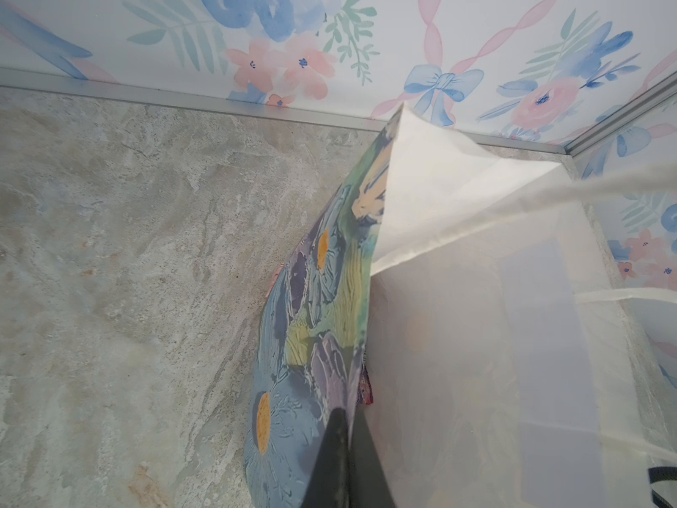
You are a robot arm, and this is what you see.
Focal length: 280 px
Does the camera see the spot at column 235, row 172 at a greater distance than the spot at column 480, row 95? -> No.
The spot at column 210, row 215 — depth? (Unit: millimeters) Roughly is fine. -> 351
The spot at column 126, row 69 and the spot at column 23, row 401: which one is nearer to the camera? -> spot at column 23, row 401
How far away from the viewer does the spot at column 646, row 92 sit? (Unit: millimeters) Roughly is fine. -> 594
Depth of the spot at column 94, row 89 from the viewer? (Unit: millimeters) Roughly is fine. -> 356
